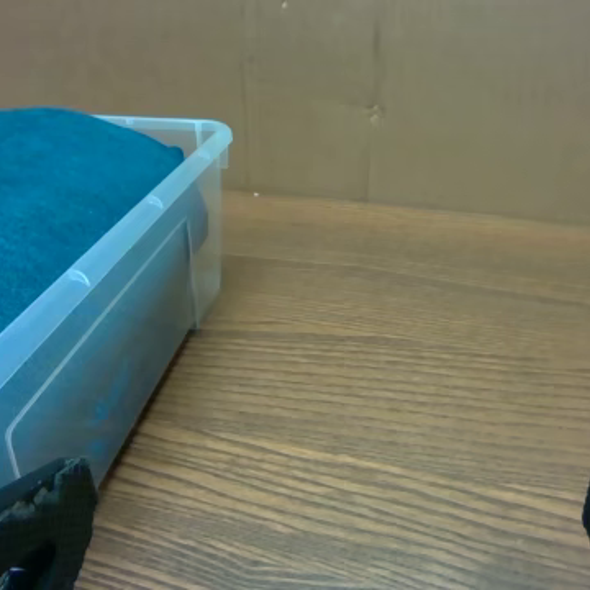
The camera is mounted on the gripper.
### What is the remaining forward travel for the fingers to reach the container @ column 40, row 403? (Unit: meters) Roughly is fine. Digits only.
0.10

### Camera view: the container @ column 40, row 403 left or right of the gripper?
left

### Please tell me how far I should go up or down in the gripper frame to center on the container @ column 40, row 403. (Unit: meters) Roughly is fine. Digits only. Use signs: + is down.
0.05

